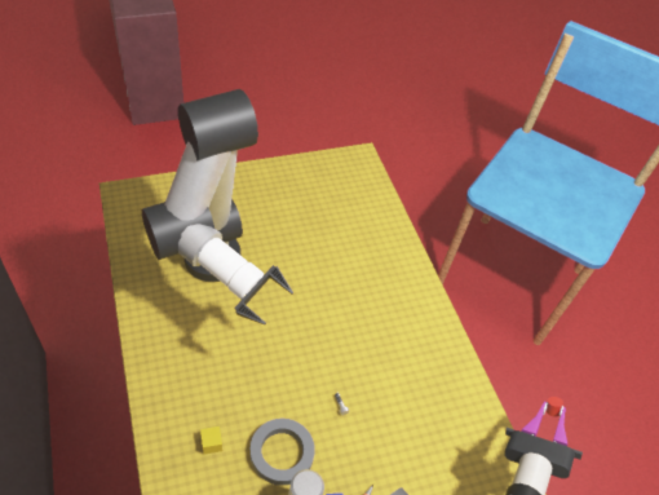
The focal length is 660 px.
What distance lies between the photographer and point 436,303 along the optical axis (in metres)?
1.43

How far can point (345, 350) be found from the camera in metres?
1.33

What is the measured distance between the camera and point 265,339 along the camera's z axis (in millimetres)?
1323

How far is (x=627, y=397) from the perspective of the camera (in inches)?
85.27

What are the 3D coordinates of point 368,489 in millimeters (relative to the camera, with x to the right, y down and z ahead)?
(68, 424, 1150)

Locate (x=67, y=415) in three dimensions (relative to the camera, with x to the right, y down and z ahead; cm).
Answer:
(-78.0, 50.1, 191.0)

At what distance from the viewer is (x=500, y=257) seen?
2474 mm

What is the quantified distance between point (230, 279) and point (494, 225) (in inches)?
66.80

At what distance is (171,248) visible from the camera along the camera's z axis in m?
1.10

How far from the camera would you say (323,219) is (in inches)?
60.60

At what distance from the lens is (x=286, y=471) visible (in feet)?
3.73

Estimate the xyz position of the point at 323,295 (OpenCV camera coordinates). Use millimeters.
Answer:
(-13, 103, 1405)

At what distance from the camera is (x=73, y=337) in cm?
207.0
